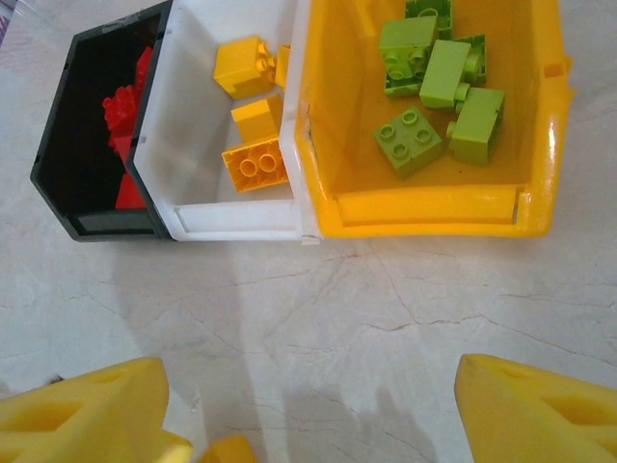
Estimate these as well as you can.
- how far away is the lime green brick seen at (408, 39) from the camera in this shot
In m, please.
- approximately 0.22 metres
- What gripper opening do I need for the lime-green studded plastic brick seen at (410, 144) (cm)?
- approximately 3 centimetres
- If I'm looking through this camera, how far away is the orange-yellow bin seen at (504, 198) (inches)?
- approximately 7 inches
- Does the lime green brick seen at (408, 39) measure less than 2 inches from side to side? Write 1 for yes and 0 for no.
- 1
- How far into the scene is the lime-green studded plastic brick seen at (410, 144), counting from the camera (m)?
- approximately 0.23 metres
